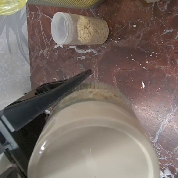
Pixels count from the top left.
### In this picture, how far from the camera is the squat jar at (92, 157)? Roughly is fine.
9 cm from the camera.

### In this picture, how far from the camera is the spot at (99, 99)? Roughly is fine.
11 cm from the camera.

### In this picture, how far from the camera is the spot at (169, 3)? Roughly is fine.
26 cm from the camera.

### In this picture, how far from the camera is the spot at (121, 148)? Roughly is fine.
9 cm from the camera.

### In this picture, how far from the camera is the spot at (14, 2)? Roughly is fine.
23 cm from the camera.

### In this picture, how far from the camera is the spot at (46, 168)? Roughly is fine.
10 cm from the camera.

